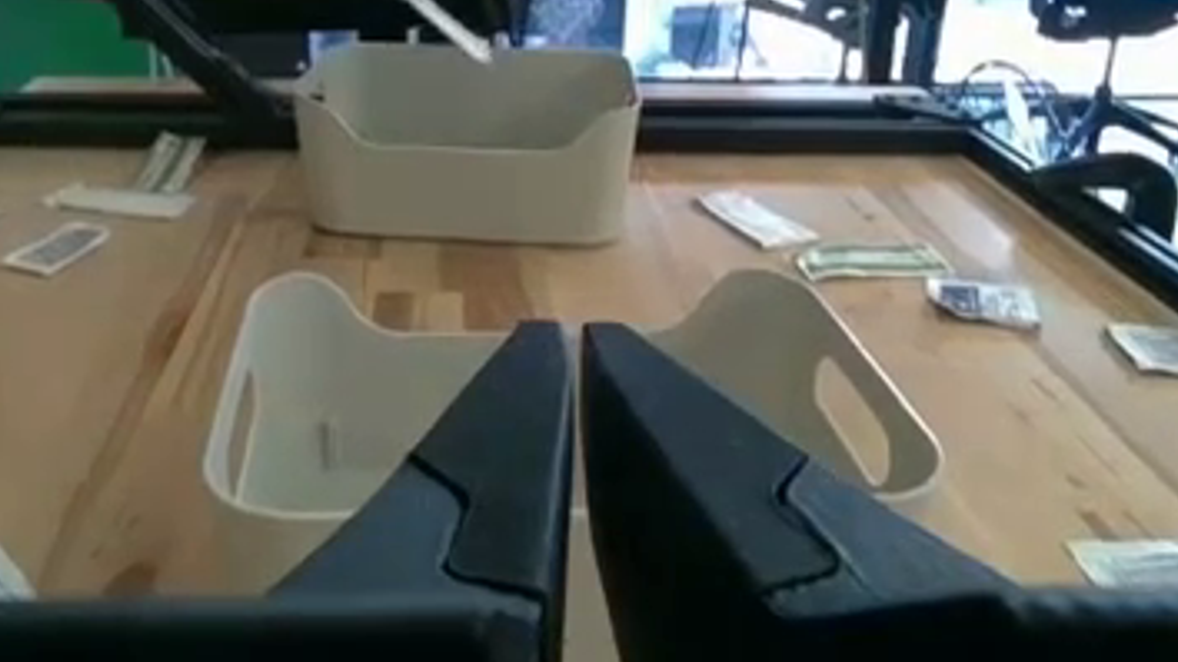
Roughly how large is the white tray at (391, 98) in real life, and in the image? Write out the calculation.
True span ≈ 18.2 cm
Opposite edges: (299, 138), (628, 149)
Apparent span = √((628 - 299)² + (149 - 138)²) = 329 px
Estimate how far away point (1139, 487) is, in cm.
40.6
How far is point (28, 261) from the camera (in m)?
0.58
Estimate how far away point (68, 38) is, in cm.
120.5
